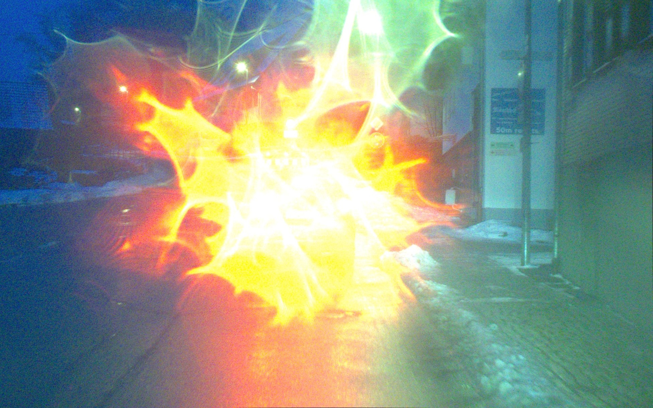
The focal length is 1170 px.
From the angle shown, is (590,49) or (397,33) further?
(397,33)

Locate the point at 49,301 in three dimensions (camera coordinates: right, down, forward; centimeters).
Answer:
(-328, 121, 1392)

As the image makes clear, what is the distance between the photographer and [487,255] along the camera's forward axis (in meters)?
19.8

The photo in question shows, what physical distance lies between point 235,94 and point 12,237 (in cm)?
3069

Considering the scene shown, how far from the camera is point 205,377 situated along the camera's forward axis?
906 cm

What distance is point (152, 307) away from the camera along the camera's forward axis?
13.9 meters

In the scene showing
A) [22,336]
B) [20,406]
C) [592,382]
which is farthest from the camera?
[22,336]

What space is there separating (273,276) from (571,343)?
25.5ft

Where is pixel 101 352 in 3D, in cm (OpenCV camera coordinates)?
(-200, 136, 1045)

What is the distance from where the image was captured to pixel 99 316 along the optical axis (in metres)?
12.6

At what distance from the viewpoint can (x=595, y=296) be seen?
1412 cm

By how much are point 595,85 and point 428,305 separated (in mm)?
3328

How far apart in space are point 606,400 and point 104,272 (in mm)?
11492

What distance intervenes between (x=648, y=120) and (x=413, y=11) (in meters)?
42.1

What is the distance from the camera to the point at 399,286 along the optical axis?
51.8ft

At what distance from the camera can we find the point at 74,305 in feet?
45.7

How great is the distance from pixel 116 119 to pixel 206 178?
5244cm

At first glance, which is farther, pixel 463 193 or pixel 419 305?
pixel 463 193

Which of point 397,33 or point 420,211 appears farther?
point 397,33

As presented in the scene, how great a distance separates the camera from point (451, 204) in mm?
36812

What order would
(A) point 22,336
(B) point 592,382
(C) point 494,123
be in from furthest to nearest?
1. (C) point 494,123
2. (A) point 22,336
3. (B) point 592,382

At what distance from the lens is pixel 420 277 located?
55.0ft

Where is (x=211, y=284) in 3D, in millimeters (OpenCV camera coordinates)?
(-1647, 1219, 17008)
